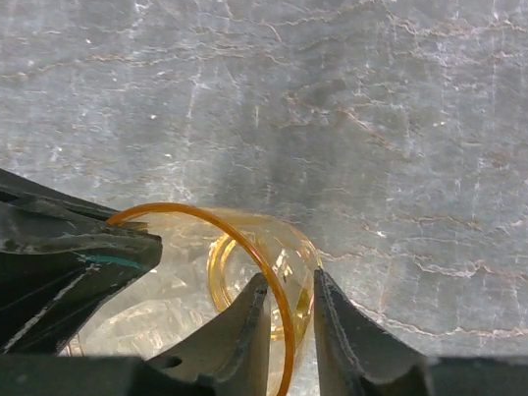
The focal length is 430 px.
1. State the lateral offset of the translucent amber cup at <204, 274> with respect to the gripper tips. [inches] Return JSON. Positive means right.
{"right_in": -2}
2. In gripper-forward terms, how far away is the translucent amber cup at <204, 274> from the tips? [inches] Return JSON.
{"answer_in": 3}
